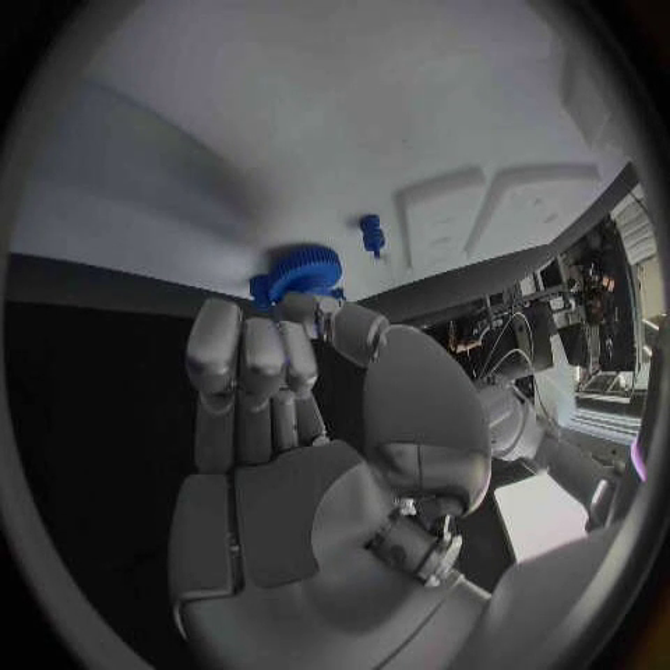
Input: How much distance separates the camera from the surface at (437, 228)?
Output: about 11.7 centimetres
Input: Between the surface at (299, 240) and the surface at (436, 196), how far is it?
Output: about 9.0 centimetres
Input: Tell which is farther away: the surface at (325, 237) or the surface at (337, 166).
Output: the surface at (325, 237)
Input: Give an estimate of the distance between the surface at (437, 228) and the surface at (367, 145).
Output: about 8.2 centimetres
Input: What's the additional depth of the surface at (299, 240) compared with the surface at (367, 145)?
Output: about 6.0 centimetres
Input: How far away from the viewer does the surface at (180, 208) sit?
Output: about 6.8 centimetres
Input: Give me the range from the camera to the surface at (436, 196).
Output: about 8.6 centimetres
